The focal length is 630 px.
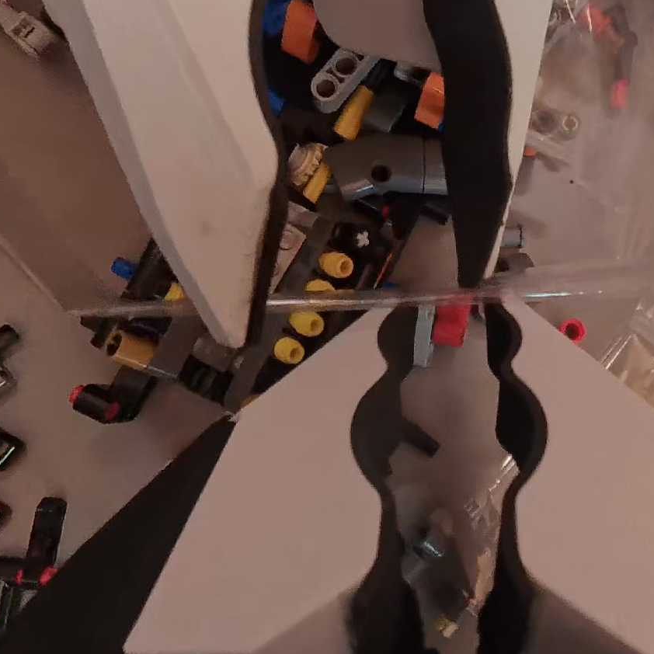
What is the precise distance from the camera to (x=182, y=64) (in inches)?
3.06

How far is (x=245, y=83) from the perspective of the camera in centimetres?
8.0

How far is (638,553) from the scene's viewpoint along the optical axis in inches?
2.61

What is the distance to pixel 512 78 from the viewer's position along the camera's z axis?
0.104 meters

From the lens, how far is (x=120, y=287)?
0.193 m

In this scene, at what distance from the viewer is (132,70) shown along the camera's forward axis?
78mm

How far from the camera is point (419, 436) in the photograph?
17.5 cm
